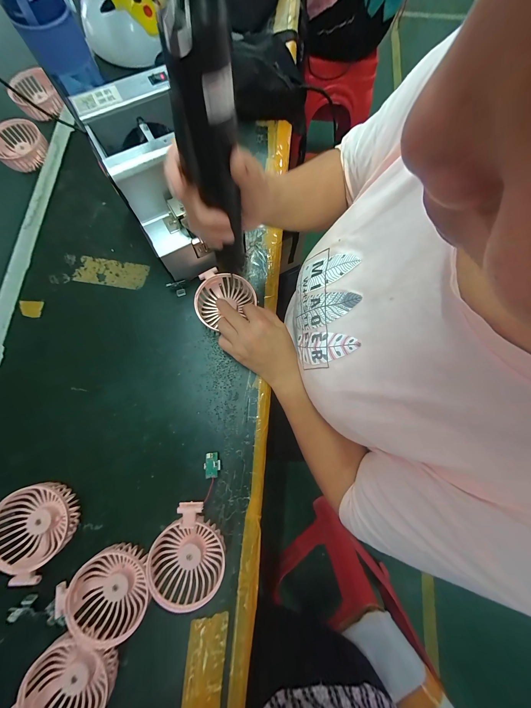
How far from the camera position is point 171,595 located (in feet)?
0.897

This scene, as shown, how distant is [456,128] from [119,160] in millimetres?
310

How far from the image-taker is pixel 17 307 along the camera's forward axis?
356 millimetres

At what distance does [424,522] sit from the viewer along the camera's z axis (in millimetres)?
191

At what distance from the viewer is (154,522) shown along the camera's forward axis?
1.012ft

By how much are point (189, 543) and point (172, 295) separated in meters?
0.347

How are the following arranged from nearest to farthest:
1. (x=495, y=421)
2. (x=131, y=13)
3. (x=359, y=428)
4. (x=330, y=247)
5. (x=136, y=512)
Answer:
(x=495, y=421) < (x=359, y=428) < (x=330, y=247) < (x=136, y=512) < (x=131, y=13)

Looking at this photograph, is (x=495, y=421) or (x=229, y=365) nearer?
(x=495, y=421)

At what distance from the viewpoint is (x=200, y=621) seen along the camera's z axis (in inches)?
11.25

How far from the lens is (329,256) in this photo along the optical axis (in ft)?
0.887

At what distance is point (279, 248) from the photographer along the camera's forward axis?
0.398 metres

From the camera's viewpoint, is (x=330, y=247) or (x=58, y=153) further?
(x=58, y=153)

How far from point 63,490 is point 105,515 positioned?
62 mm

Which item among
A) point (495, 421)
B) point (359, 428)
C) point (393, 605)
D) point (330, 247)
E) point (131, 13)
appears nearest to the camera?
point (495, 421)

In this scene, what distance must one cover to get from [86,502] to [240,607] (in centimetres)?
24.0

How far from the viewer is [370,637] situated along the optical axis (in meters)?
0.491

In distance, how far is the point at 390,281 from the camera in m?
0.218

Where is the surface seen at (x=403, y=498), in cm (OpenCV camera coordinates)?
(12.4, 12.9, 20.8)

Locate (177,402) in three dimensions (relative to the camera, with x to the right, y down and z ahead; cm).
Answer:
(-12.9, 7.1, 34.1)

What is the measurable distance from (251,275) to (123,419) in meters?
0.293

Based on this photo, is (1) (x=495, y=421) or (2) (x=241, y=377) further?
(2) (x=241, y=377)

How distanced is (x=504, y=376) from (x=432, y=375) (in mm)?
40

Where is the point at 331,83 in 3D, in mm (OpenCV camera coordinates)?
(238, -976, 840)
